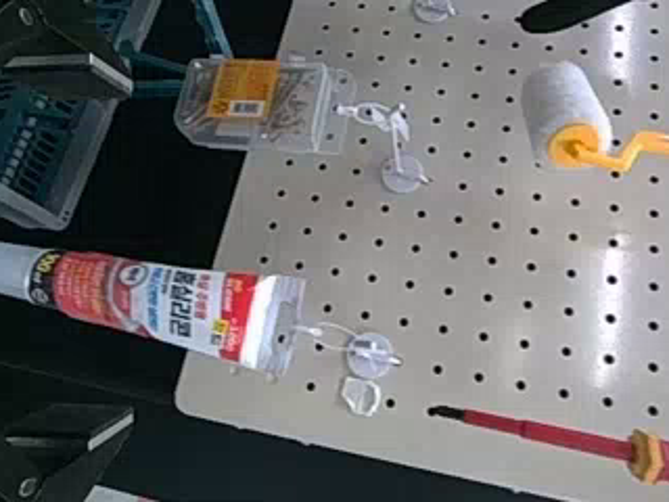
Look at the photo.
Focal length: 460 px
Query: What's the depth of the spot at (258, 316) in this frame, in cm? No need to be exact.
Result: 25 cm
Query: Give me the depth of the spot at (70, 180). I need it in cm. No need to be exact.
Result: 37 cm
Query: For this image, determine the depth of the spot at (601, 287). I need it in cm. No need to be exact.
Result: 33 cm
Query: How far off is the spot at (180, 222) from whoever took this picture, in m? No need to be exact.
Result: 0.45 m
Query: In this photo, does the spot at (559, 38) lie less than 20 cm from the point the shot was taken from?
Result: no
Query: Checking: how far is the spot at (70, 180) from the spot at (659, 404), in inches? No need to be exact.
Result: 18 in
